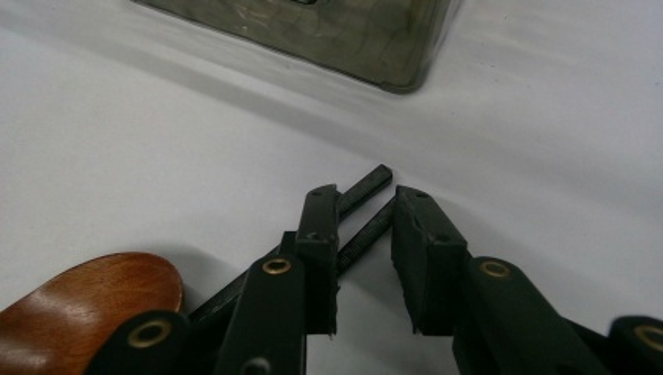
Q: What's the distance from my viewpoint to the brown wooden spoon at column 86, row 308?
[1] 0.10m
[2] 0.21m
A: 1
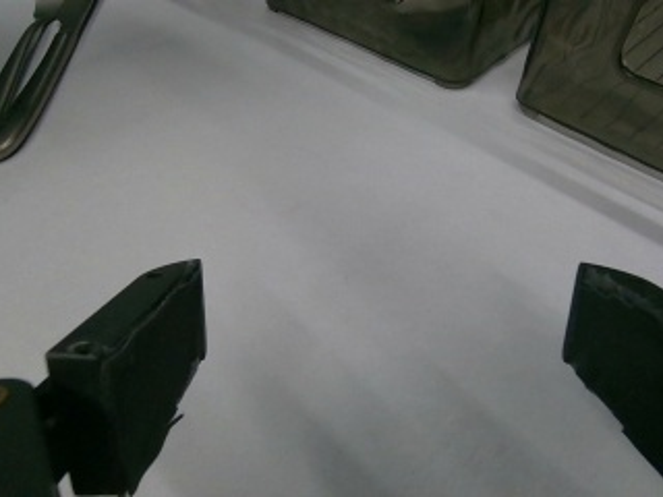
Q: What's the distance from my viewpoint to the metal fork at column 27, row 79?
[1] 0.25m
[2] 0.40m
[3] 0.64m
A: 1
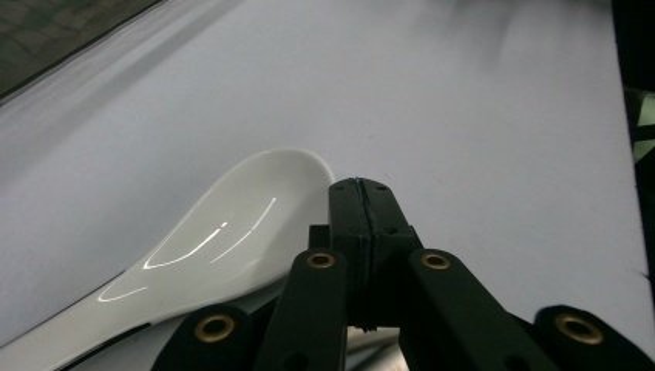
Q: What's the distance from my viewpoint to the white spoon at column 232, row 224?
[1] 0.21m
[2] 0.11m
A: 2
